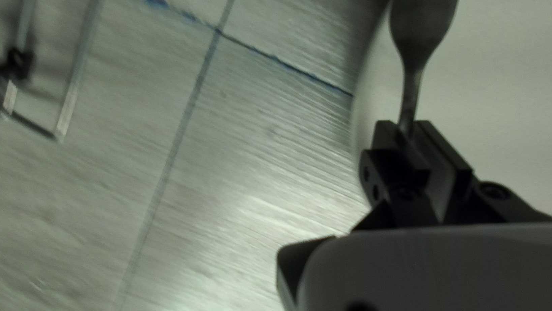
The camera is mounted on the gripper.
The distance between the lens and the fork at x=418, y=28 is 0.132 metres.
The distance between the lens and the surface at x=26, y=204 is 0.238 metres.
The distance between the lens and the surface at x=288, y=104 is 0.215 metres.
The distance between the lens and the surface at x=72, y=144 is 0.220 metres.
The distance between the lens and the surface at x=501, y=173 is 0.238 metres.
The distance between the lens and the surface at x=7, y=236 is 0.248 metres.
